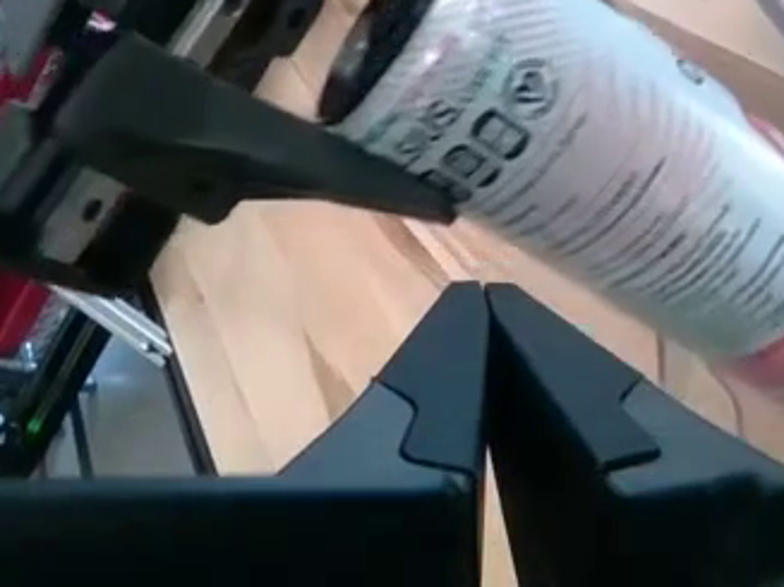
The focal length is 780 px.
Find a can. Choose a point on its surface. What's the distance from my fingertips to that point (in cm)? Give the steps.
Where the fingertips would meet: at (494, 313), depth ≈ 10.9 cm
Can: at (507, 87), depth ≈ 13.8 cm
Forward = object depth − fingertip depth = 13.8 − 10.9 = 2.9 cm
Right of the fingertips ≈ 0.5 cm
Down from the fingertips ≈ -3.5 cm
Distance = √(forward² + right² + down²) = √(2.9² + 0.5² + (-3.5)²) = 4.6 cm
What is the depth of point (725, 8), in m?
0.361
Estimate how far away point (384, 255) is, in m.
0.483
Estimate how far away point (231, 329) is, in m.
0.586
